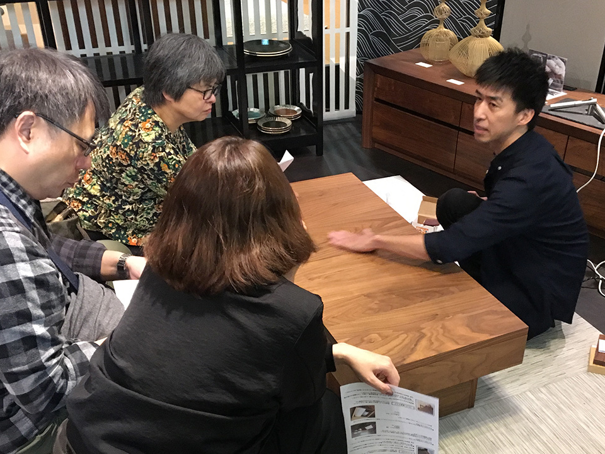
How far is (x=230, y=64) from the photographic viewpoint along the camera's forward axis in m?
3.30

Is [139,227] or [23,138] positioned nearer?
[23,138]

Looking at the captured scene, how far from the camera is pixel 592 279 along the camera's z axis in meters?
2.53

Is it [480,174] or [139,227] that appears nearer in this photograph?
[139,227]

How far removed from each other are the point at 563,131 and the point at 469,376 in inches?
62.1

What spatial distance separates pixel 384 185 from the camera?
130 inches

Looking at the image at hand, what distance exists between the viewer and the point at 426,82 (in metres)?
3.23

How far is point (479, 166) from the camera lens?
3.19 meters

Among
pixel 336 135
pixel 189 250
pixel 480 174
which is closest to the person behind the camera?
pixel 189 250

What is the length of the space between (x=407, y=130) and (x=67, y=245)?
225 centimetres

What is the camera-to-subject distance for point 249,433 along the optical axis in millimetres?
1077

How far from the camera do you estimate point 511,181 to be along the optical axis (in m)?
1.89

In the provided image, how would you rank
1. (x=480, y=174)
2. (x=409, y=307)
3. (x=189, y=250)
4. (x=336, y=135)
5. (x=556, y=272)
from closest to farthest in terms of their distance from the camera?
(x=189, y=250) < (x=409, y=307) < (x=556, y=272) < (x=480, y=174) < (x=336, y=135)

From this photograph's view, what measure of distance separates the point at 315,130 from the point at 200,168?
8.88 ft

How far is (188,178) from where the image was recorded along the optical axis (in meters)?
1.06

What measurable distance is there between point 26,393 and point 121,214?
105cm

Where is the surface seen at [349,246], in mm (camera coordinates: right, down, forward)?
(152, 64, 1963)

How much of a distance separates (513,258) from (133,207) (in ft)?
4.30

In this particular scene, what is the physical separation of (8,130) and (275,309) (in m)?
0.61

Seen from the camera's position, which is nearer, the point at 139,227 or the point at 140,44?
the point at 139,227

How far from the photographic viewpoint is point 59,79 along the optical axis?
1175 millimetres

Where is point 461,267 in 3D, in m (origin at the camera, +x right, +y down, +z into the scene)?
(0.55, 0.14, 2.10)

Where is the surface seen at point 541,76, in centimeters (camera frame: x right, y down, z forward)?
(79, -50, 201)
